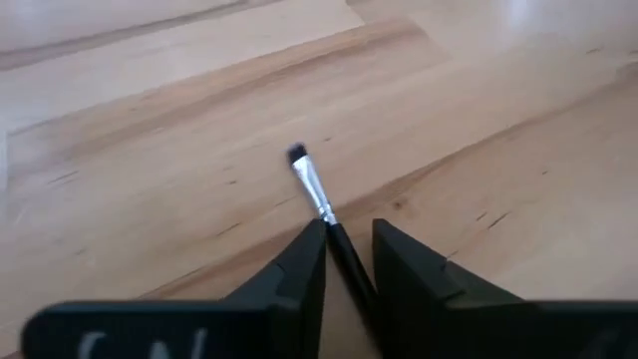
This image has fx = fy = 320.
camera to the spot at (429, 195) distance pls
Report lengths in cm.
10.0 cm
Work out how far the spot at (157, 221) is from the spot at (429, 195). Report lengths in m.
0.082 m
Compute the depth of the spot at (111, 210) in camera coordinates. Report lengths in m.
0.095 m
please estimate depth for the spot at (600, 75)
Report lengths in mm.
128 mm
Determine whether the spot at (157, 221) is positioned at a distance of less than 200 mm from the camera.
Yes
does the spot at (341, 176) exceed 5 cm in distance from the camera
Yes
